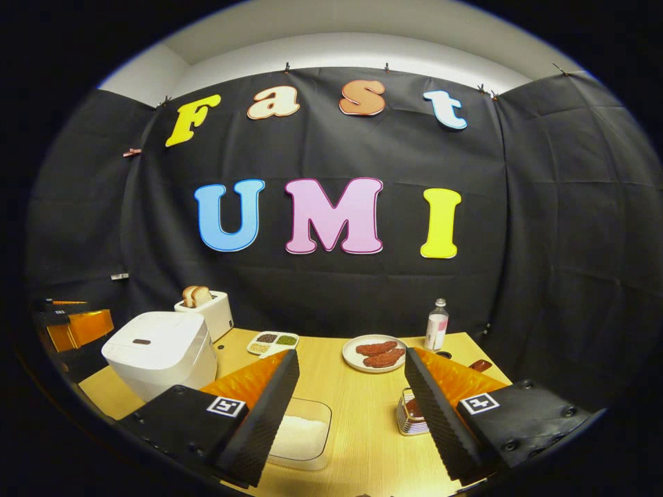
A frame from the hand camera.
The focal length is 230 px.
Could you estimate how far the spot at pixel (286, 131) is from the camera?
about 76.8 cm

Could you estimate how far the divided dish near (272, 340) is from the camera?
about 69.6 cm

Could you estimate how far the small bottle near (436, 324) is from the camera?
about 57.6 cm

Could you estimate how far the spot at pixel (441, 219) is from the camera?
about 79.7 cm

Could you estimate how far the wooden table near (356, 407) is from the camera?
about 37.7 cm

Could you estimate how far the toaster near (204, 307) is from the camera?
about 62.5 cm

